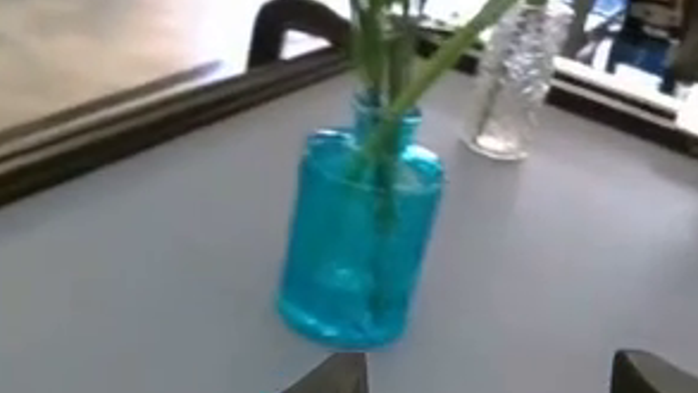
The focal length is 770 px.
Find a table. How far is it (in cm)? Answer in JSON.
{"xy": [651, 320], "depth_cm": 43.5}
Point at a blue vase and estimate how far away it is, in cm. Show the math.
Position in the image: (358, 248)
Endpoints: (292, 217), (426, 239)
Size in pixels = √((426 − 292)² + (239 − 217)²) = 136 px
Actual size ≈ 6.0 cm
Distance from the camera = focal length × actual size ÷ size in pixels = 770 × 6.0 ÷ 136 = 34.0 cm
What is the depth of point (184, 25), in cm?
320.2
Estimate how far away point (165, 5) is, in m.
3.35
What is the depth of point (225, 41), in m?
3.15
